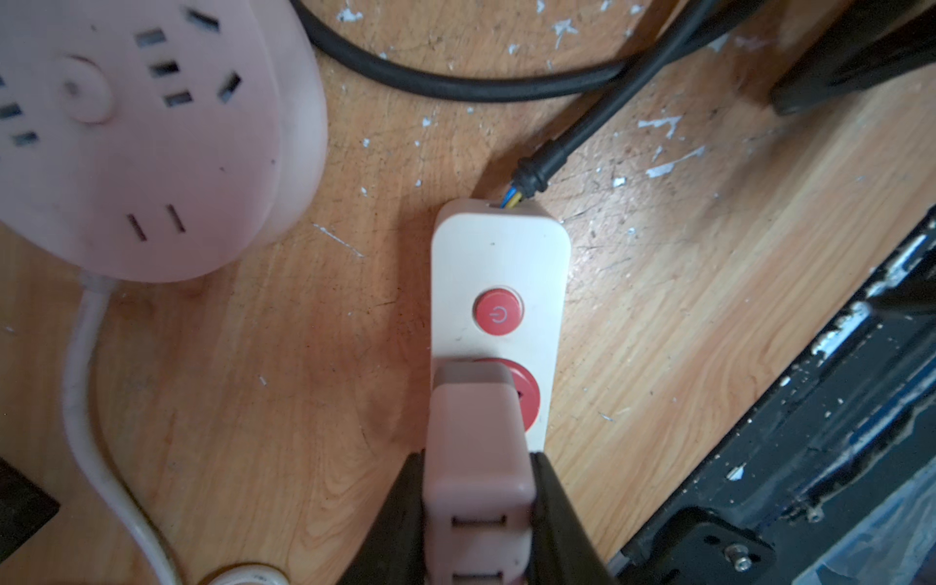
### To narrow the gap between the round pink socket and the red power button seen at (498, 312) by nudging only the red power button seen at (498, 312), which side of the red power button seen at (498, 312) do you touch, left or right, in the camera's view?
Right

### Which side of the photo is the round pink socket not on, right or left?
Right

